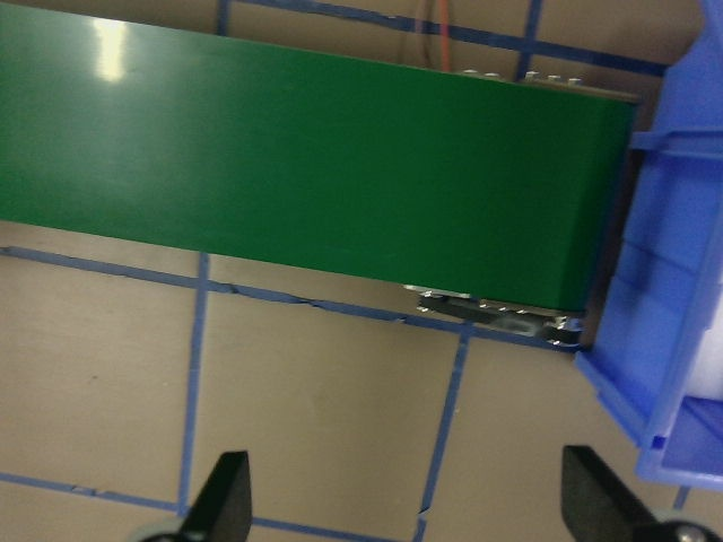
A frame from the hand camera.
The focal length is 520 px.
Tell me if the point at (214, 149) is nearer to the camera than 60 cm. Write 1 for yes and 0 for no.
1
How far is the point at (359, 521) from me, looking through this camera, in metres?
The depth is 0.524 m.
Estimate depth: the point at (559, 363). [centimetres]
Approximately 47.0 cm.
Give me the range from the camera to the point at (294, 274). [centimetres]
That's 45.6 cm.
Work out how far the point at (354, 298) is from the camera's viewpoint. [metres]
About 0.460 m.
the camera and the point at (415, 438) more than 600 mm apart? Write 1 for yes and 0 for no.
0
